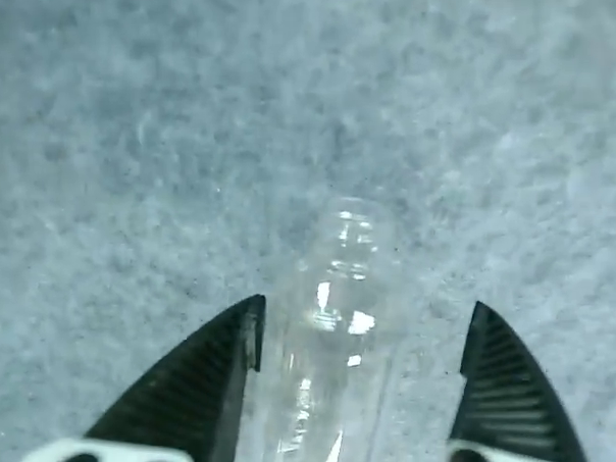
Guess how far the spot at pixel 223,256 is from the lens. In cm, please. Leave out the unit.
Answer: 14.6
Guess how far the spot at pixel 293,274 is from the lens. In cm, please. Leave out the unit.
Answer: 14.7
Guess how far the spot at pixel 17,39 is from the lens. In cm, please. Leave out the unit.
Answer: 12.0
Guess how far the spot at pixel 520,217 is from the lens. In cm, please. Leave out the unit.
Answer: 13.4
